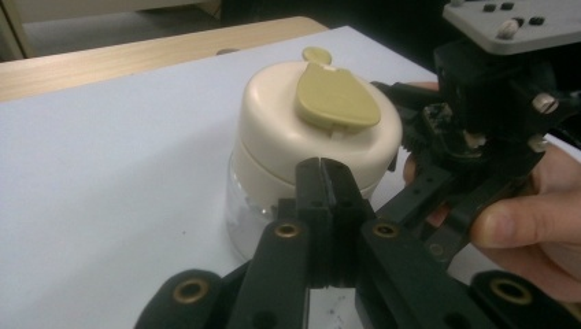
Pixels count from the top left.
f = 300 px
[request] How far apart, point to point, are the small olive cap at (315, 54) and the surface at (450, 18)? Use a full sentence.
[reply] The straight-line distance between the small olive cap at (315, 54) and the surface at (450, 18) is 73 mm.
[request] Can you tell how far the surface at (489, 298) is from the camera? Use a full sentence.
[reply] From the look of it, the surface at (489, 298) is 54 mm from the camera.
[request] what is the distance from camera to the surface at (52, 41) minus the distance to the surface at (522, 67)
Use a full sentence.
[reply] Behind the surface at (522, 67), at a greater camera distance, sits the surface at (52, 41), by 1369 mm.
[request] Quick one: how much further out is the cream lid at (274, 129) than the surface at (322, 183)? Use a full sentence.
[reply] The depth of the cream lid at (274, 129) exceeds that of the surface at (322, 183) by 31 mm.
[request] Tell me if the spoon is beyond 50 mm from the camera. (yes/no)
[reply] I can't spot any spoon.
